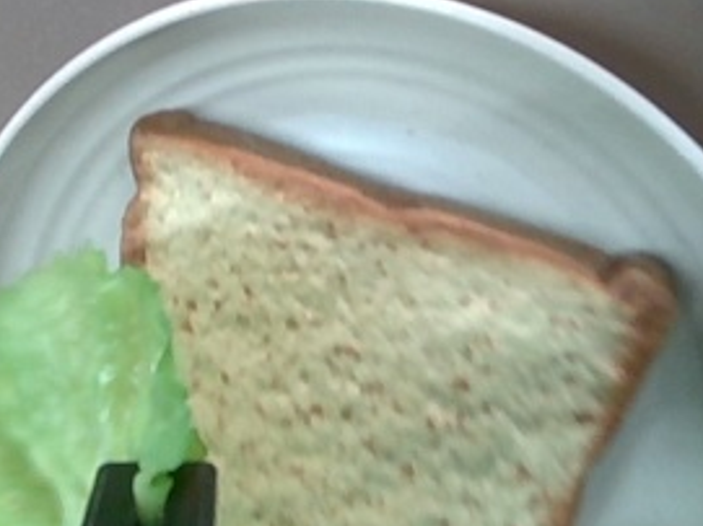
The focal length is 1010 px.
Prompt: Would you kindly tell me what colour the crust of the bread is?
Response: The crust of the bread is brown.

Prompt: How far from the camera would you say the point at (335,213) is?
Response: About 204 mm

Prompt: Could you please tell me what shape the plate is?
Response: Round

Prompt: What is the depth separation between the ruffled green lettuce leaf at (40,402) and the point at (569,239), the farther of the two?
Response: About 32 mm

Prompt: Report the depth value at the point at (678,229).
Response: About 199 mm

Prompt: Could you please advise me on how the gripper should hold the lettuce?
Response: Gently, to avoid crushing it

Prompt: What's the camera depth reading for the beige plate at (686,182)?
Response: About 189 mm

